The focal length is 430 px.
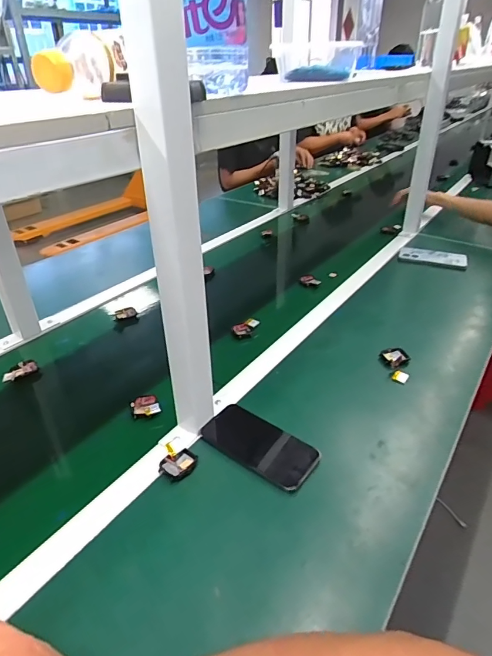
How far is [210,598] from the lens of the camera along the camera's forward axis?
0.429 metres

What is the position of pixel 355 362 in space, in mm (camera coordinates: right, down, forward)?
(175, 56, 685)

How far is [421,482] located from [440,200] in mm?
986

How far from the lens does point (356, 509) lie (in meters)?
0.504

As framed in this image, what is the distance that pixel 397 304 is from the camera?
0.969m

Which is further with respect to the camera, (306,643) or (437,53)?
(437,53)

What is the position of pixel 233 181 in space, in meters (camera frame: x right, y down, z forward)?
(-0.051, -0.619, 1.804)

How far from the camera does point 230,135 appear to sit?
0.532 metres

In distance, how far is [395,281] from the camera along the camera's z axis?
3.334 feet

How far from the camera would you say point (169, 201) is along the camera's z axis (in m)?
0.435

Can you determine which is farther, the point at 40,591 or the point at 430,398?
the point at 430,398

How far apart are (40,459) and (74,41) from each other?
998mm

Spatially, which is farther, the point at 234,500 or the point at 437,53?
the point at 437,53

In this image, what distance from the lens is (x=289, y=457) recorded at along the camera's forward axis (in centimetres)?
55.5

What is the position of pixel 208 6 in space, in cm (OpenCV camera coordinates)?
(-3.9, -33.9, 45.2)

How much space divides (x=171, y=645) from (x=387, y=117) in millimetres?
2551

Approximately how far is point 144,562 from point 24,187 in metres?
0.380

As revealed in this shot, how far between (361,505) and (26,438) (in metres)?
0.951

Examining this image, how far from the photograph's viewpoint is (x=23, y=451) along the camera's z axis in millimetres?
1127

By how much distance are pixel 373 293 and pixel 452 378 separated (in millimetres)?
355

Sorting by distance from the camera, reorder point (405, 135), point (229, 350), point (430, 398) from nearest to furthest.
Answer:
point (430, 398)
point (229, 350)
point (405, 135)

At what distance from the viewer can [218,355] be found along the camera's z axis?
75.4 cm

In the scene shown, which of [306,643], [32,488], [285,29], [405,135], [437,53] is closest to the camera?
[306,643]
